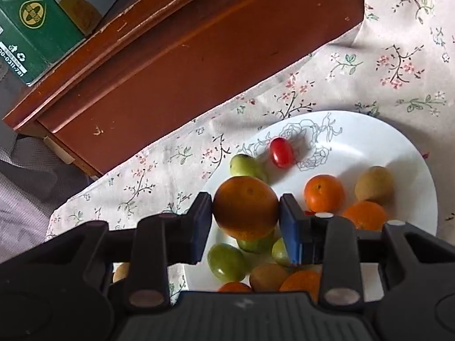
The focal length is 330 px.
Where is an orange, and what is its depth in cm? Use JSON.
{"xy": [244, 202], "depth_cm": 13.3}
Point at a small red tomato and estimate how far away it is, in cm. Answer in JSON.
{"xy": [281, 149], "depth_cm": 27.6}
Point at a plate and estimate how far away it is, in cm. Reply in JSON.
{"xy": [341, 143], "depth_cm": 26.3}
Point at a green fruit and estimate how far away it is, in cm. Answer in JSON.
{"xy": [226, 262], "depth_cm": 22.3}
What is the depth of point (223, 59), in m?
0.342
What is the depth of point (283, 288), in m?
0.183
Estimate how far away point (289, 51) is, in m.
0.344
